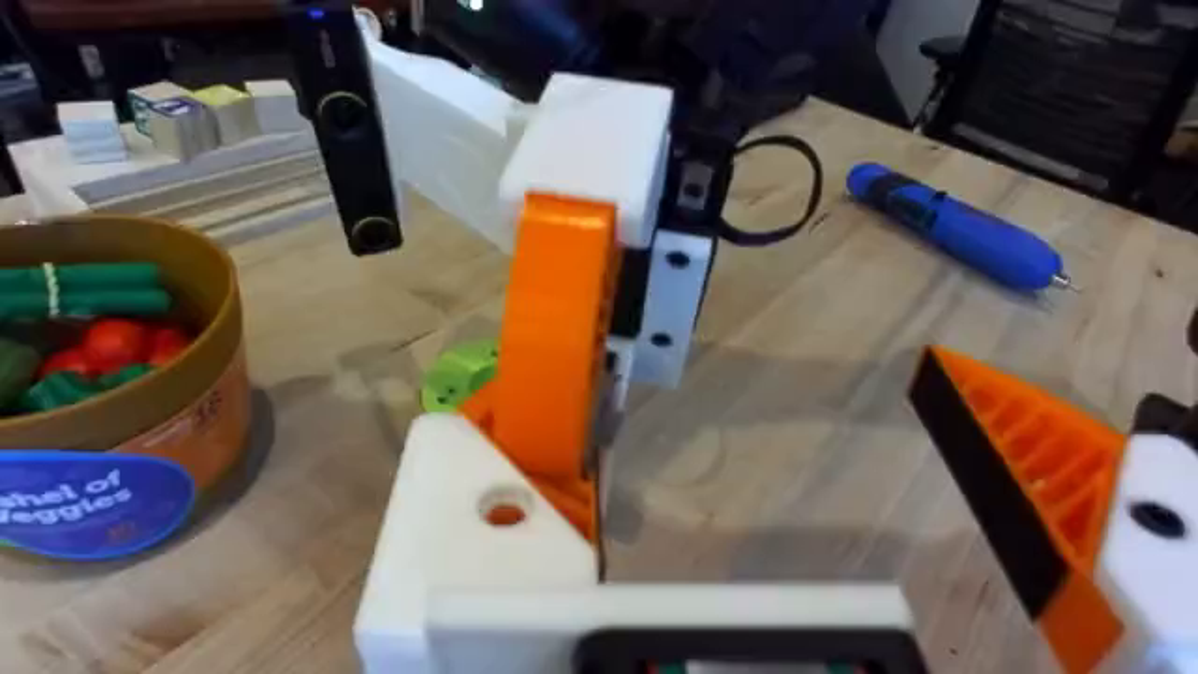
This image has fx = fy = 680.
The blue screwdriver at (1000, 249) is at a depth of 57 cm.
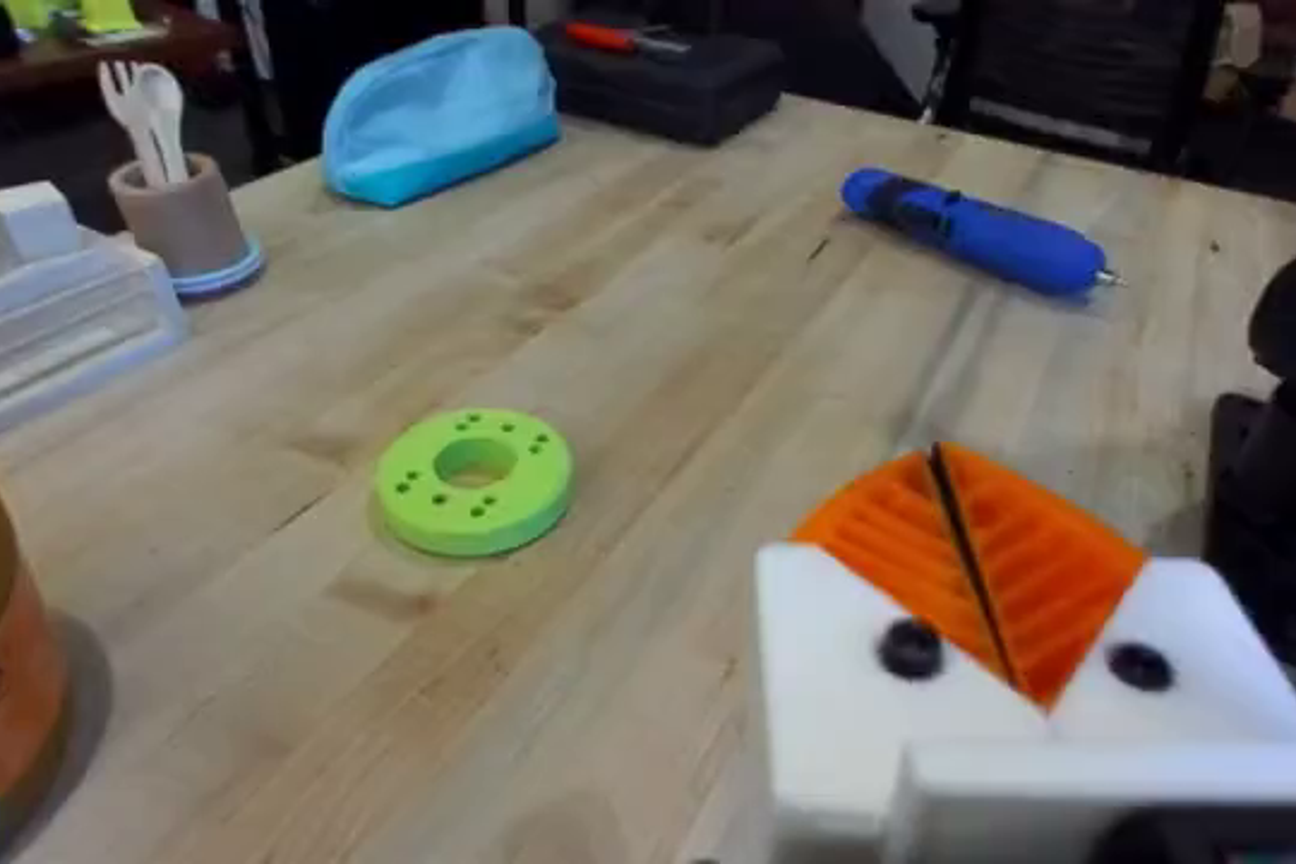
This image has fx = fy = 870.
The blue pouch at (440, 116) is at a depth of 68 cm.
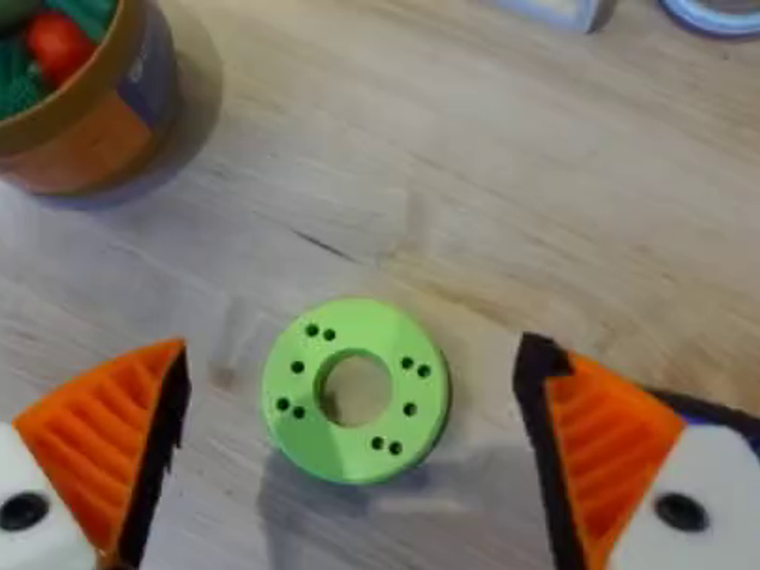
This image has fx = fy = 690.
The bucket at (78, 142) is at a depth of 32 cm.
